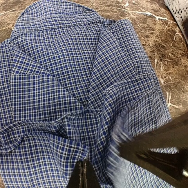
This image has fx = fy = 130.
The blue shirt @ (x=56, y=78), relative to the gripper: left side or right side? left
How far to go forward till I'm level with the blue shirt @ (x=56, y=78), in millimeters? 132 millimeters
